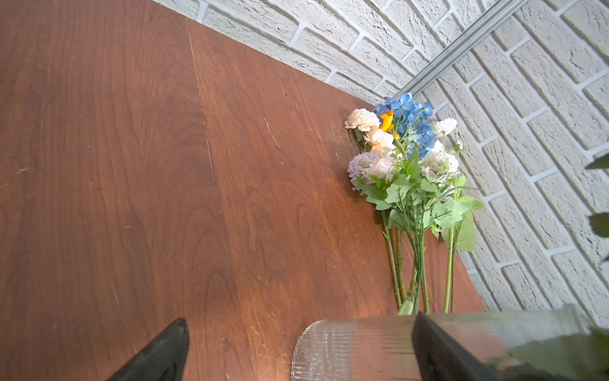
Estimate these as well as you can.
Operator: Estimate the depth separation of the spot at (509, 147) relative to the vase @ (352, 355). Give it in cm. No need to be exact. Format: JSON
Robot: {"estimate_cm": 36}
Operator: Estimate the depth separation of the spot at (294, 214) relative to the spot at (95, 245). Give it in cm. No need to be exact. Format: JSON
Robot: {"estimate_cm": 13}
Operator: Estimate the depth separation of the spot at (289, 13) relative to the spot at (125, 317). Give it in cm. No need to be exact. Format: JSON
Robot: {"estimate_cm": 25}
